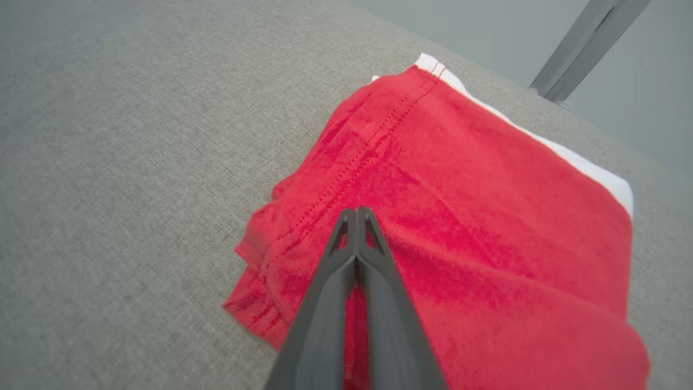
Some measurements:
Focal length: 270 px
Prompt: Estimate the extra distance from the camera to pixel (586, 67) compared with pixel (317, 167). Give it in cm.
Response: Around 31.0 cm.

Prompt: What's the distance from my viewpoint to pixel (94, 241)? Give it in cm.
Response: Around 12.0 cm.

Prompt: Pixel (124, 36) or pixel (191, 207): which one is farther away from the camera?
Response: Pixel (124, 36).

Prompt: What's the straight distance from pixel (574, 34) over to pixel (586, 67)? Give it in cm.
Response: Around 5.8 cm.

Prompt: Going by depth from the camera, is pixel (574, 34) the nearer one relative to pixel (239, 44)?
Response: No.

